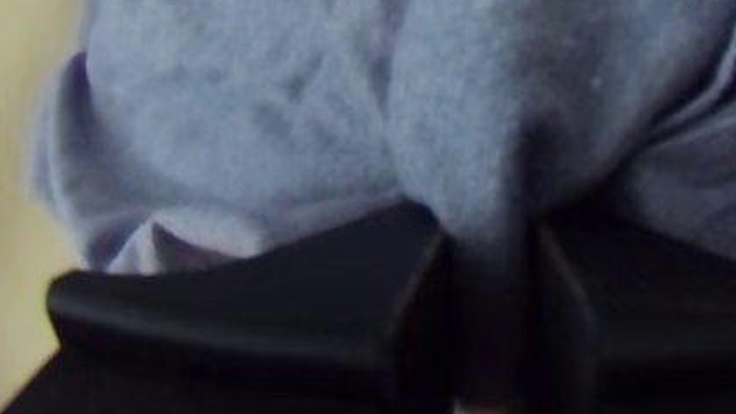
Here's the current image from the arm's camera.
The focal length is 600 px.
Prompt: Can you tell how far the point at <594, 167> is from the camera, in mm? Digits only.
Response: 88

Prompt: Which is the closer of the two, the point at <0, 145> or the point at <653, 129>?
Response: point at <653, 129>

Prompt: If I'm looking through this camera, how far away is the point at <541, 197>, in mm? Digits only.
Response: 86

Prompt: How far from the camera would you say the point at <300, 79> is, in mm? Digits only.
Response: 145

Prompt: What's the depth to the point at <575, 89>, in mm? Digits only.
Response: 88

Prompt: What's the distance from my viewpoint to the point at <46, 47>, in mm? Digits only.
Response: 340

